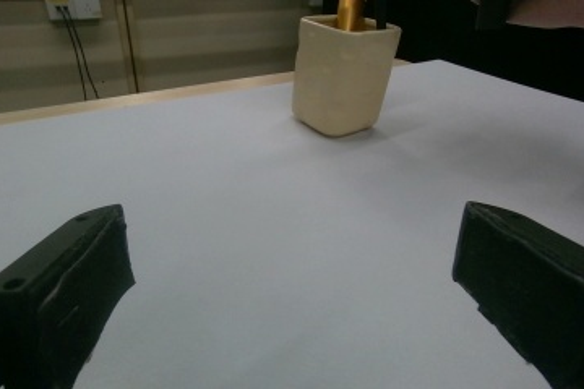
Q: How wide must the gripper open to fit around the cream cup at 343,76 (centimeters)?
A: 9.7 cm
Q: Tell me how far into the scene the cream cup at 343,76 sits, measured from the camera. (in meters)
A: 0.336 m
